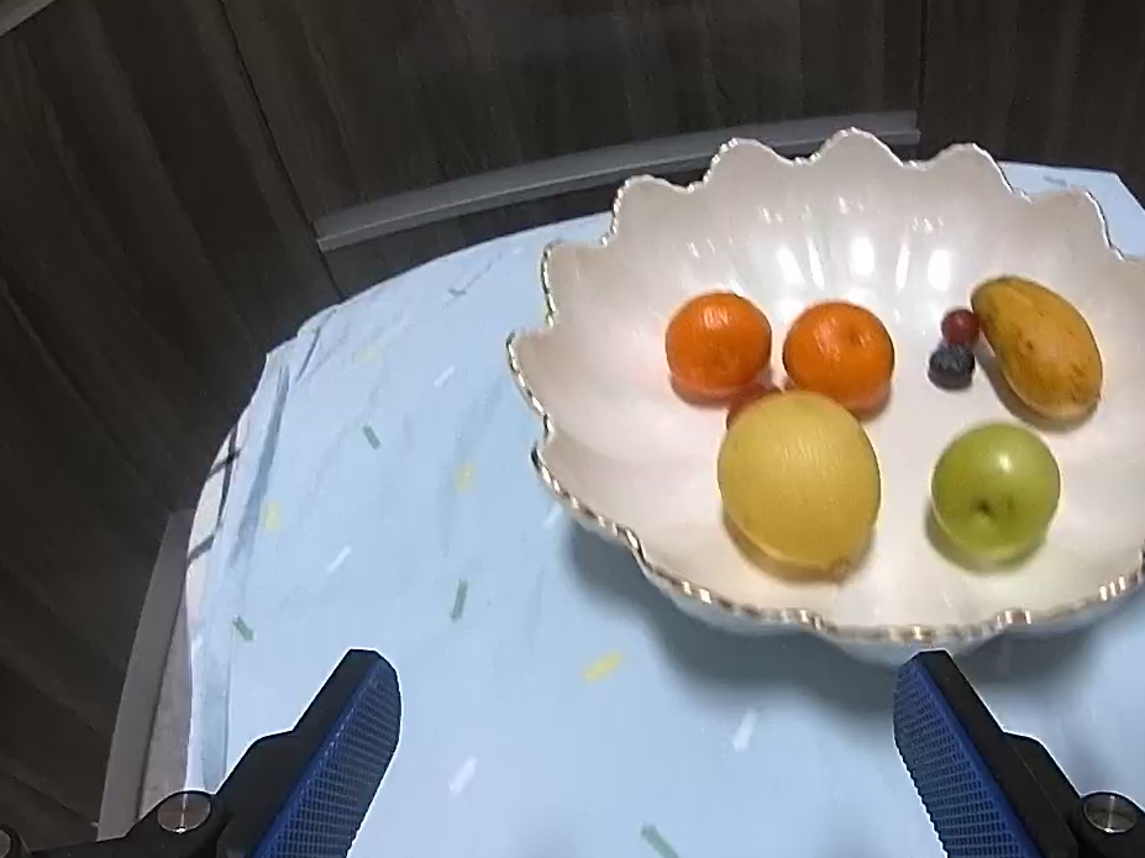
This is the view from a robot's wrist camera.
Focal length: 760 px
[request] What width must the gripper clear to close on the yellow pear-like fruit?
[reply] 2.1 in
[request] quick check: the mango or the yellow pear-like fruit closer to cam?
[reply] The yellow pear-like fruit
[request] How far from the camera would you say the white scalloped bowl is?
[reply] 11.1 in
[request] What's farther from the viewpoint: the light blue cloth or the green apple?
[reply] The light blue cloth
